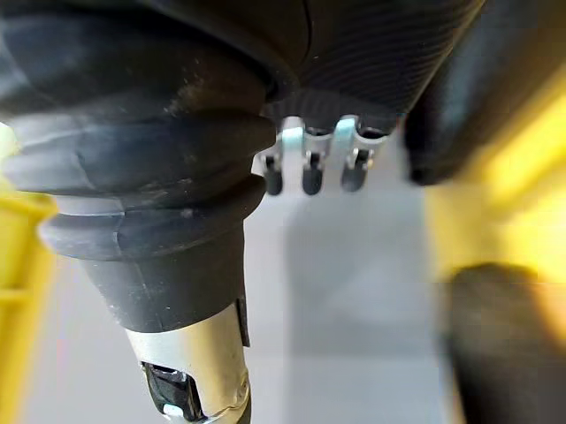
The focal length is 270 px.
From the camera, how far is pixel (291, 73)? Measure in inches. It's about 2.2 in away.
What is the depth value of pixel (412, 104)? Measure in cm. Looks like 8.3 cm.
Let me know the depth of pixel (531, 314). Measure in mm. Roughly 119 mm from the viewpoint.
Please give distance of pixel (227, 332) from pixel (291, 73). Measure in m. About 0.074 m.
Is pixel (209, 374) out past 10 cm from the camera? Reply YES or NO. NO
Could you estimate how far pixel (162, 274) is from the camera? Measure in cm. About 6.7 cm from the camera.
